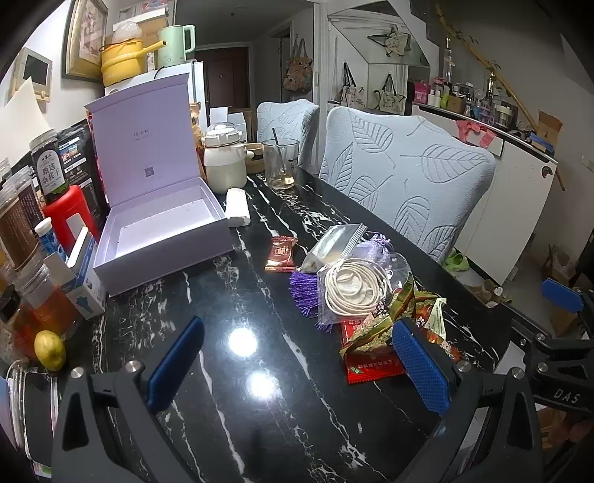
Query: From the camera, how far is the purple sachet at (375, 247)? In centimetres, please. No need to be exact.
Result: The camera is 29 centimetres from the purple sachet at (375, 247).
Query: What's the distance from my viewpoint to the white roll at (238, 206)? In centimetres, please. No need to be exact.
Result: Estimated at 41 centimetres.
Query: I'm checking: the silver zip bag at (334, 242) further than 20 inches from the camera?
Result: No.
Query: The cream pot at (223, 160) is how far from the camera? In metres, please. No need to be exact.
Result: Looks like 0.44 metres.
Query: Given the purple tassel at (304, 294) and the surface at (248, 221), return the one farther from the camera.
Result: That would be the surface at (248, 221).
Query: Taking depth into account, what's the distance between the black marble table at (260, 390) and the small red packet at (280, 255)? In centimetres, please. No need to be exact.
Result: 19 centimetres
